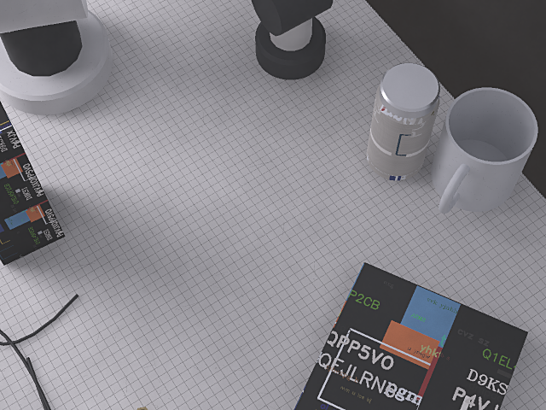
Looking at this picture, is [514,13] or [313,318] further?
[514,13]

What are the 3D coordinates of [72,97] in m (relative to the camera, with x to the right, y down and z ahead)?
(-0.216, -0.116, 0.980)

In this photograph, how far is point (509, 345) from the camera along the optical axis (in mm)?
846

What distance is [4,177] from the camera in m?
0.794

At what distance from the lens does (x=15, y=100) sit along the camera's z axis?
38.51 inches

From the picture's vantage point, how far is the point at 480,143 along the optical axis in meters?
0.973

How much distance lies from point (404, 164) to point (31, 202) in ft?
1.208

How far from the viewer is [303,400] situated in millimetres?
823

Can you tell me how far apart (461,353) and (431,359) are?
0.029m

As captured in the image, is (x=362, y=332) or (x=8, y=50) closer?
(x=362, y=332)

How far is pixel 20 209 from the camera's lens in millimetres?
847

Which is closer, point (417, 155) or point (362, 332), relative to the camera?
point (362, 332)

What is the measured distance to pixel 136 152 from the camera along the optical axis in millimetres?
974

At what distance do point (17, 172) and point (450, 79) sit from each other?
0.702 m

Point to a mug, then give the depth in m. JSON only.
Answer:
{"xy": [485, 137], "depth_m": 0.966}

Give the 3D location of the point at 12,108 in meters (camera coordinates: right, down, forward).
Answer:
(-0.288, -0.107, 1.002)

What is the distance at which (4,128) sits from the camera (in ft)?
2.463

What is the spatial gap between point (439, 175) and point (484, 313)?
14.6 cm
